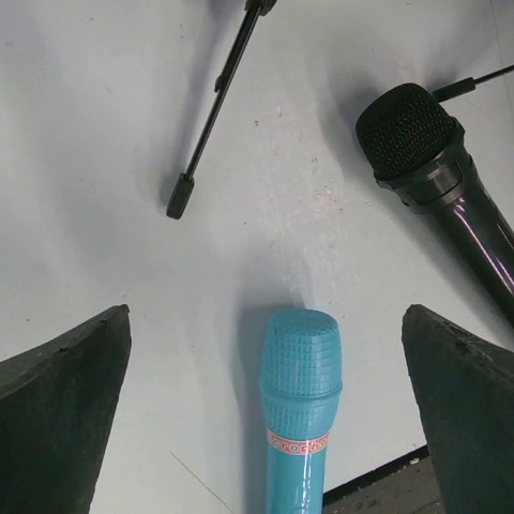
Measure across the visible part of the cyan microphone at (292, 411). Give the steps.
Real size: about 3.7 cm
Edge pixels: (263, 411), (335, 411)
Size in pixels = 335 - 263 = 72 px
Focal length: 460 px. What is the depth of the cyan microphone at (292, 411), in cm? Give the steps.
Depth = focal length * real size / size in pixels = 460 * 3.7 / 72 = 23.6 cm
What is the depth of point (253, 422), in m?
0.28
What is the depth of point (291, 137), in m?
0.25
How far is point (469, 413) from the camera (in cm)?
9.8
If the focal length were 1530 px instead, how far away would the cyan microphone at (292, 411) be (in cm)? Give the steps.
Depth = focal length * real size / size in pixels = 1530 * 3.7 / 72 = 78.6 cm
